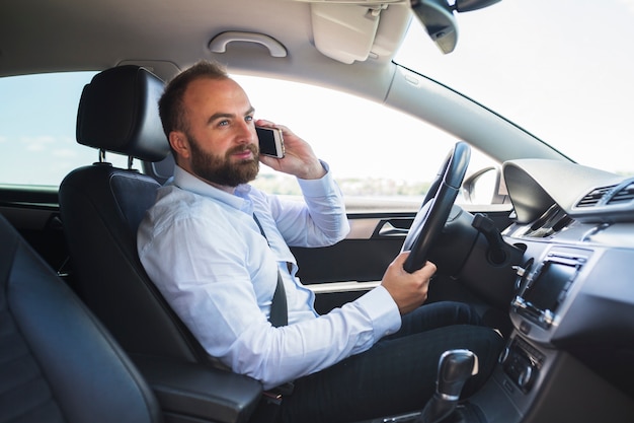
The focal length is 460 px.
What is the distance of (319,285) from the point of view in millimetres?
2193

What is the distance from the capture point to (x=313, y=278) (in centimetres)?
221

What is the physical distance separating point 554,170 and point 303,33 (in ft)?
3.54

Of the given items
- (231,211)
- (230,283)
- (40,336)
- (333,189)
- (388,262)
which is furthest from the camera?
(388,262)

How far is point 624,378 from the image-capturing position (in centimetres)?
113

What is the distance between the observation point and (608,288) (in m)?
1.07

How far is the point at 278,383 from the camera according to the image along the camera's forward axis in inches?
44.9

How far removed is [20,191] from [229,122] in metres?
1.83

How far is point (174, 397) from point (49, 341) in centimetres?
28

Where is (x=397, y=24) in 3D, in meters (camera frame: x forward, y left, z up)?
(1.60, -0.28, 0.64)

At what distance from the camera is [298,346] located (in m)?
1.13

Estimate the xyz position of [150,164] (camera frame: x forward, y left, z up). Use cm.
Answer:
(241, 87, 24)

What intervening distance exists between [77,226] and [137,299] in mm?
268

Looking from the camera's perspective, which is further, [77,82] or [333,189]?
[77,82]

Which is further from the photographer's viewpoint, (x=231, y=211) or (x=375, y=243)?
(x=375, y=243)

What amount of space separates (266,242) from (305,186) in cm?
39

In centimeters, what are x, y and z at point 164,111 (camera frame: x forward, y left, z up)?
(146, 48, 32)

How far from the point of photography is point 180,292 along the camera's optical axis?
44.3 inches

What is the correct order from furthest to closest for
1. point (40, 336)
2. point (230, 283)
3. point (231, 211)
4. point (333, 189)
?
point (333, 189), point (231, 211), point (230, 283), point (40, 336)

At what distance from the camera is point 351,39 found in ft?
5.57

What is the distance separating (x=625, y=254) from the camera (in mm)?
1077

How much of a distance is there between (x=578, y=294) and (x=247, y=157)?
985 millimetres
